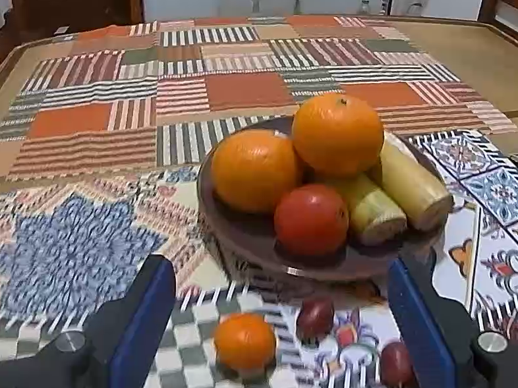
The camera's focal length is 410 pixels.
What does the red fruit measure across? No need to be exact. Don't use digits.
Five centimetres.
I'm trying to tell which is farther from the camera, the dark brown plate or the patchwork mat.
The patchwork mat.
